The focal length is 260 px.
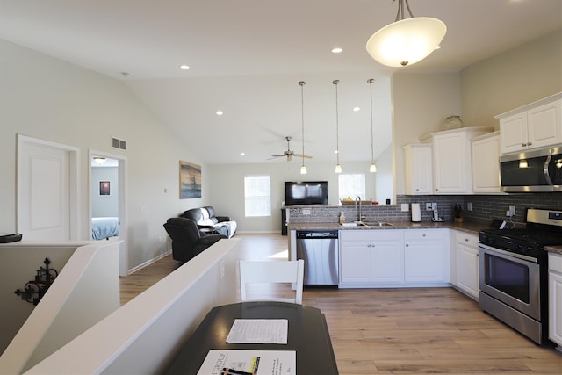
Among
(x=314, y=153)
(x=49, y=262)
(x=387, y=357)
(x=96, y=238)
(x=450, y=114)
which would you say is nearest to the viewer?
(x=387, y=357)

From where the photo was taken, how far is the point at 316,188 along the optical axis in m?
8.84

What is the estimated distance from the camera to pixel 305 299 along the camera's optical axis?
3.31 meters

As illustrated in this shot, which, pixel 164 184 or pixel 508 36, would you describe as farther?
pixel 164 184

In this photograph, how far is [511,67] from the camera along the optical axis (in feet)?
10.7

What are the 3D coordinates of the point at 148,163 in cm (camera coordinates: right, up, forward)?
(-264, 47, 516)

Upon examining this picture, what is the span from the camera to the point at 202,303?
5.11ft

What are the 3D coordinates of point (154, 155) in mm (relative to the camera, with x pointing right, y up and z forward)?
(-2640, 676, 5363)

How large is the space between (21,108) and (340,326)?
4137 mm

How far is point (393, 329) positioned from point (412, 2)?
3135 mm

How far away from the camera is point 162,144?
5730mm

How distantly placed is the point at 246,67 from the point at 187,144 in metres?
3.98

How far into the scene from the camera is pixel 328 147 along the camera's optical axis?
7.80 m

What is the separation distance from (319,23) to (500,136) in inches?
95.4

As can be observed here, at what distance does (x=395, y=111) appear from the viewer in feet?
13.7

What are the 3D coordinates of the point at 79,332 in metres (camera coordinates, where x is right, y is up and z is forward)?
(-1.82, -1.31, 2.33)

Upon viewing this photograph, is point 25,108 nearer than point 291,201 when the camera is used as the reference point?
Yes

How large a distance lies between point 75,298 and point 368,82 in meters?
4.89

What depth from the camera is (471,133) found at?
138 inches

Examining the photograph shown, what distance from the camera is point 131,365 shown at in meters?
0.86

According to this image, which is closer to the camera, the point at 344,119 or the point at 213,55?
the point at 213,55

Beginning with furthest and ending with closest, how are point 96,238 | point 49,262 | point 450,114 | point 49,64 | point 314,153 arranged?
point 314,153 > point 96,238 > point 450,114 > point 49,64 > point 49,262

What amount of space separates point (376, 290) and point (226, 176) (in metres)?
6.72
